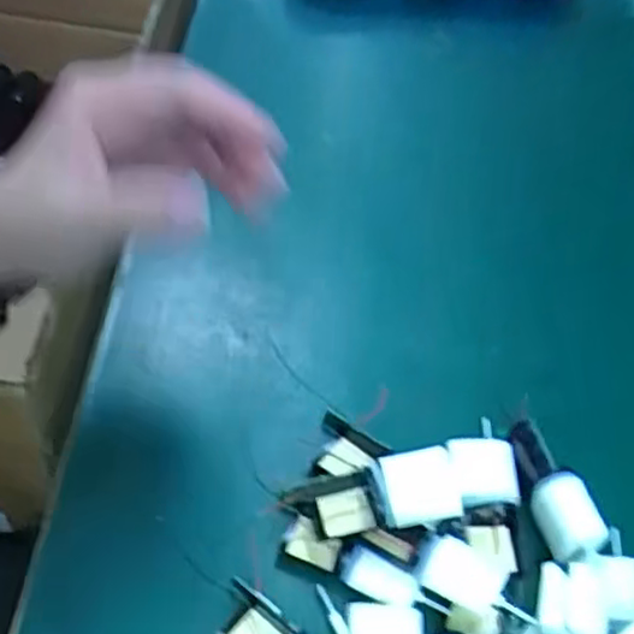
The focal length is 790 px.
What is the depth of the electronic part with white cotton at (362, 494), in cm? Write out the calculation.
Edges: (284, 506), (458, 474)
Actual span ≈ 9.1 cm
Span in pixels = √((458 − 284)² + (506 − 474)²) = 177 px
Depth = focal length × actual span / span in pixels = 790 × 9.1 / 177 = 40.6 cm
